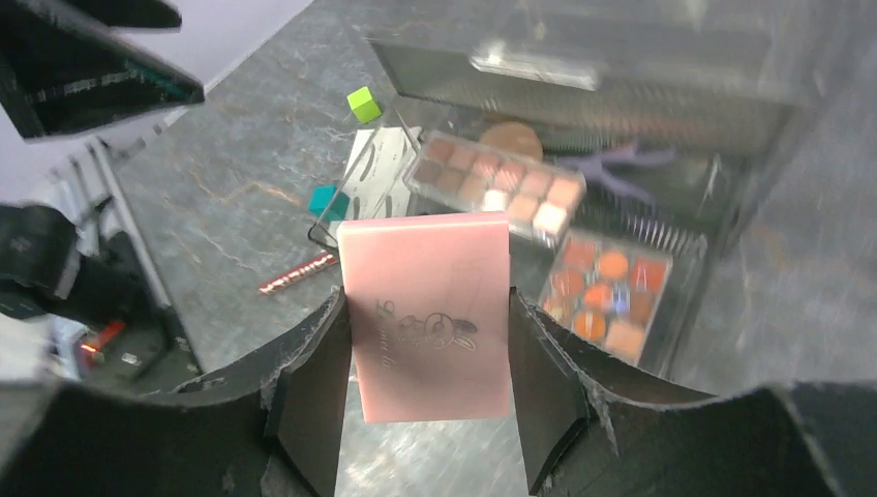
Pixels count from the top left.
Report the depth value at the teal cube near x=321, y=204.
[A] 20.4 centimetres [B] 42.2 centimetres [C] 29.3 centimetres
B

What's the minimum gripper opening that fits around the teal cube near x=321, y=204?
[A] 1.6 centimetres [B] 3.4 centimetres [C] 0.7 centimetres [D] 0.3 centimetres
B

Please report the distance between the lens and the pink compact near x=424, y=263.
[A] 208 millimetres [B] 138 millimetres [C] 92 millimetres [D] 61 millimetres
B

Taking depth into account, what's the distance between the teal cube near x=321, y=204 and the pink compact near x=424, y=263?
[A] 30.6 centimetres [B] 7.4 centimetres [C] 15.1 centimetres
A

